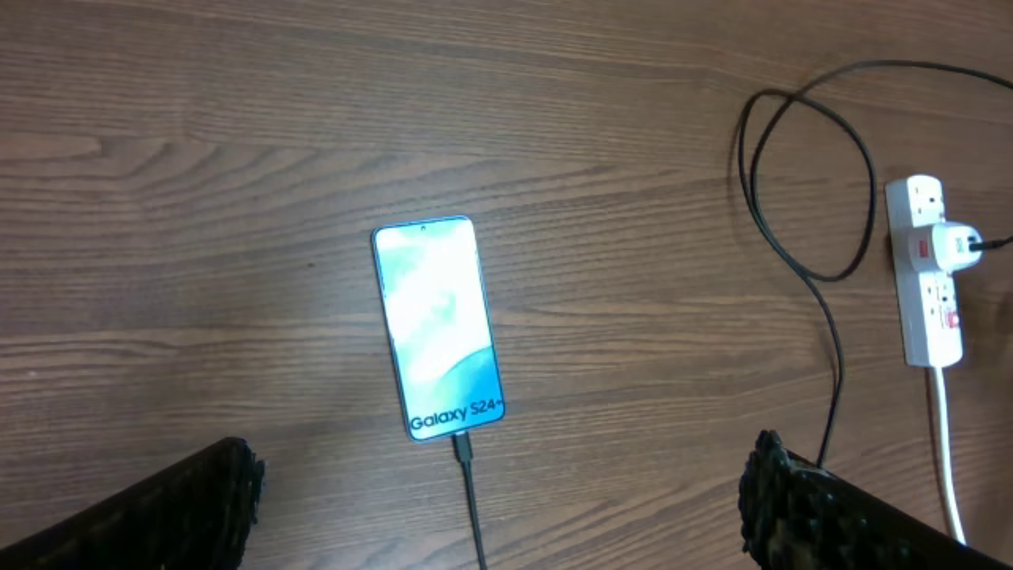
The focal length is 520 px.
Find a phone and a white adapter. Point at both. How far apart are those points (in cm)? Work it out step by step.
Phone: at (428, 250), depth ≈ 38.0 cm
White adapter: at (934, 239), depth ≈ 51.7 cm
Difference across the image ≈ 49.2 cm
Depth difference = 51.7 − 38.0 = 13.7 cm
Straight-line distance = √(difference across the image² + depth difference²) = √(49.2² + 13.7²) = 51.1 cm
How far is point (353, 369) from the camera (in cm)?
36.6
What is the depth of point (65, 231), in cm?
31.4
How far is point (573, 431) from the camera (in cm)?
42.0
